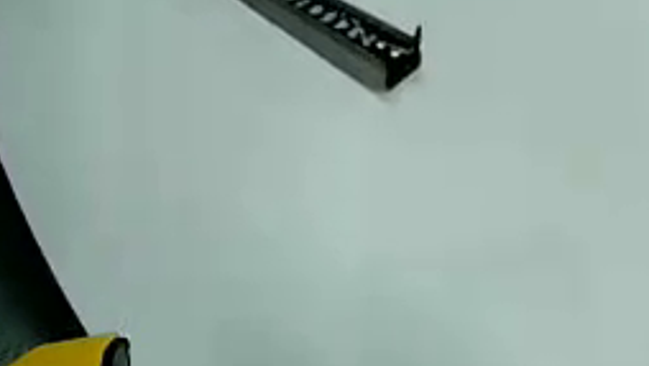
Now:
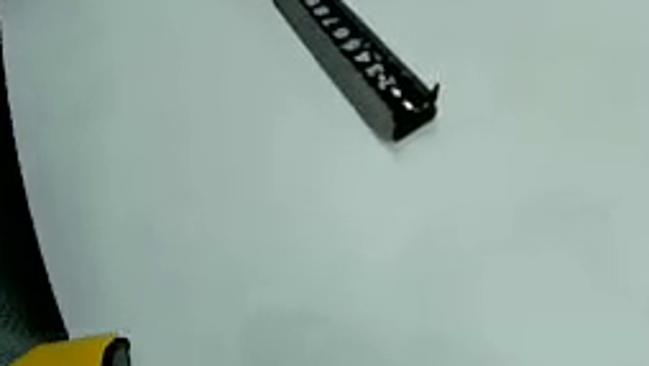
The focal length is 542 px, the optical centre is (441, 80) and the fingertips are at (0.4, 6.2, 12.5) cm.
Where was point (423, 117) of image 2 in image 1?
[411, 63]
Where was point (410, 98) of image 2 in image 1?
[395, 47]
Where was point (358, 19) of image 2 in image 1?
out of view
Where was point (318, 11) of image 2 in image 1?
out of view
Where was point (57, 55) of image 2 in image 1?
[31, 81]
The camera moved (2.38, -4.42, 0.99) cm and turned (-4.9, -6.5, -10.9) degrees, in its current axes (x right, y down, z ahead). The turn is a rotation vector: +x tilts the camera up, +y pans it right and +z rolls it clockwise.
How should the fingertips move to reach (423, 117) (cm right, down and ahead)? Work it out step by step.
Same point in image 1: (411, 63)
Lens distortion: small
Without the rotation = (411, 63) rotated by (4.9, 6.5, 10.9) degrees = (480, 17)
Shift in y = 17 - 117 = -100 px
Pixels from centre = 17 - 80 = -63 px
Depth = (focal length · move down - pixels from centre · move ahead) / shift = (542 · (-4.42) - (-63) · 0.99) / (-100) = (-2395.64 - (-62.37)) / (-100) = -2333.27 / (-100) = 23.3 cm
Right of the camera = (x - centre x) · depth / focal length = (423 - 441) · 23.3 / 542 = -0.8 cm
Down from the camera = (y - centre y) · depth / focal length = (117 - 80) · 23.3 / 542 = 1.6 cm
From the fingertips = (right, down, depth) - fingertips = (-0.8, 1.6, 23.3) - (0.4, 6.2, 12.5) = (-1.2, -4.6, 10.8) cm
Between the fingers? no
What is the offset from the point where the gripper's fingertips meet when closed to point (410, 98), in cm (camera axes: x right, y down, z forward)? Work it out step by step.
Same point in image 1: (395, 47)
Lens distortion: small
Without the rotation = (395, 47) rotated by (4.9, 6.5, 10.9) degrees = (468, -2)
Shift in y = -2 - 98 = -100 px
Pixels from centre = -2 - 80 = -82 px
Depth = (focal length · move down - pixels from centre · move ahead) / shift = (542 · (-4.42) - (-82) · 0.99) / (-100) = (-2395.64 - (-81.18)) / (-100) = -2314.46 / (-100) = 23.1 cm
Right of the camera = (x - centre x) · depth / focal length = (410 - 441) · 23.1 / 542 = -1.3 cm
Down from the camera = (y - centre y) · depth / focal length = (98 - 80) · 23.1 / 542 = 0.8 cm
From the fingertips = (right, down, depth) - fingertips = (-1.3, 0.8, 23.1) - (0.4, 6.2, 12.5) = (-1.7, -5.4, 10.6) cm
Between the fingers? no
